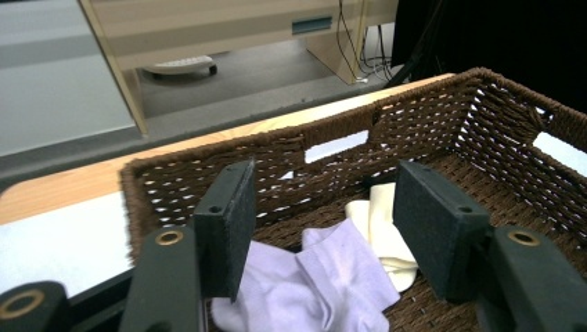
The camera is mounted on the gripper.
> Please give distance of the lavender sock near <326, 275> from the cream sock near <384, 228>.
8.8 centimeters
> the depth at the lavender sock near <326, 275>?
23.8 centimeters
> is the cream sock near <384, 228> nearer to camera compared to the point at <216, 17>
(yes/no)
Yes
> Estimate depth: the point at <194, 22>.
125.9 centimeters
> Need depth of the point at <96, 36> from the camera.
112.6 centimeters
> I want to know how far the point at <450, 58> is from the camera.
150.7 centimeters
